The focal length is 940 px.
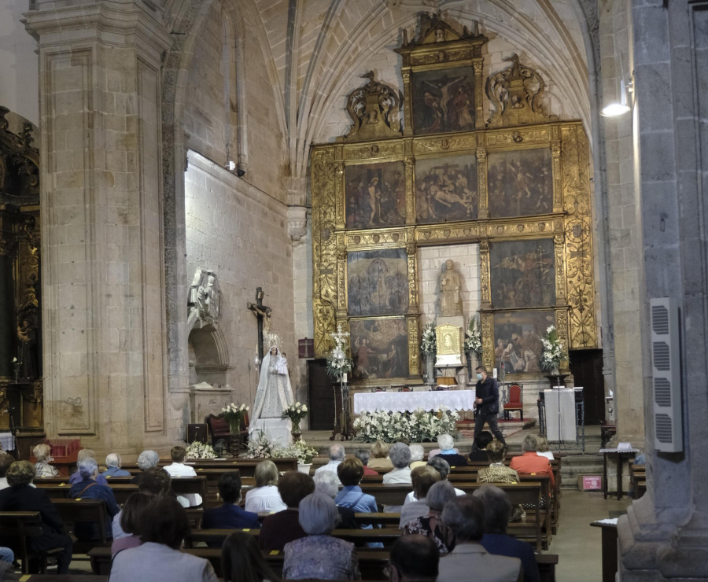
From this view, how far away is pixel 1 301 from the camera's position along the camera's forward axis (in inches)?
706

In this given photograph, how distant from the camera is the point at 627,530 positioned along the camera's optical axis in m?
5.81

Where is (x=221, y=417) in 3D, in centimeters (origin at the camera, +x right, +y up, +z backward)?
(-272, -259, -1931)

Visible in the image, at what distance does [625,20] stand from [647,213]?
2.75m

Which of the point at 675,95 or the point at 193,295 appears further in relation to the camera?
the point at 193,295

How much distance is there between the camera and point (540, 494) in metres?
8.65

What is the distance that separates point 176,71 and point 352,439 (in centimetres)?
809

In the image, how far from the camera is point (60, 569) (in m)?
7.50

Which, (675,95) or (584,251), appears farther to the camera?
(584,251)

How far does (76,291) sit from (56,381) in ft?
5.04

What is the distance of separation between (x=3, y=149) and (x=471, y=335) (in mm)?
11904

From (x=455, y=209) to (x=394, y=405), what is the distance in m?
7.82

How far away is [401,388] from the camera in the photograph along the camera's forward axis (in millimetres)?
22188

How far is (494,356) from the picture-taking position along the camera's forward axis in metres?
23.9

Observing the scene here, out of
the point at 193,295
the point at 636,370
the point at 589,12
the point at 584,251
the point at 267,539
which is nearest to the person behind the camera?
the point at 267,539

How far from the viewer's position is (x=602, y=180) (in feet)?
48.5

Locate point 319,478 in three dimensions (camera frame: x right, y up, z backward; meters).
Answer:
(-0.26, -1.43, -7.16)

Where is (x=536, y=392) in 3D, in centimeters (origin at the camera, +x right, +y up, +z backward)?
(450, -252, -2327)

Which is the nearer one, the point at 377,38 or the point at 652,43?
the point at 652,43

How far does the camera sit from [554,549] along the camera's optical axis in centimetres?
924

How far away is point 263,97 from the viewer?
2456 cm

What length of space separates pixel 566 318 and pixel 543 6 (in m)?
7.73

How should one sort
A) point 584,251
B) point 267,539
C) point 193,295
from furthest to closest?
point 584,251
point 193,295
point 267,539
